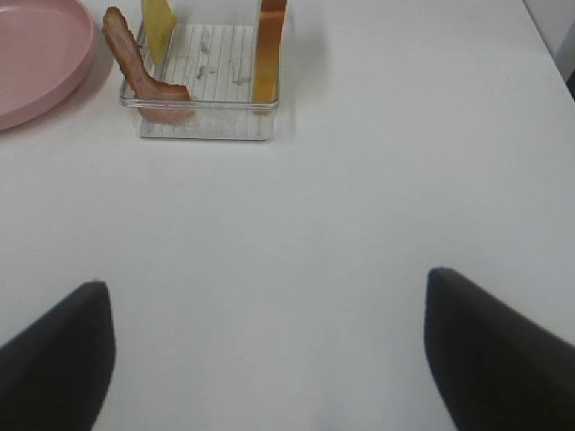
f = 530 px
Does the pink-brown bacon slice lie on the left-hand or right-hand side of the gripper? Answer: left
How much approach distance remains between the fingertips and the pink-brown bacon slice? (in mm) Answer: 347
